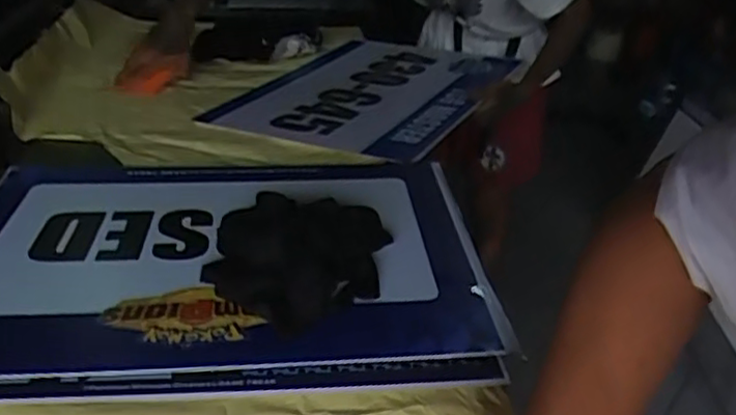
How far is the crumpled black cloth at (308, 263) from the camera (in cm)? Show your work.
Edges: (202, 270), (377, 270)
Real span ≈ 20.0 cm
Apparent span = 377 − 202 = 175 px
Focal length ≈ 690 px
Depth = focal length × real span / apparent span = 690 × 20.0 / 175 = 78.9 cm
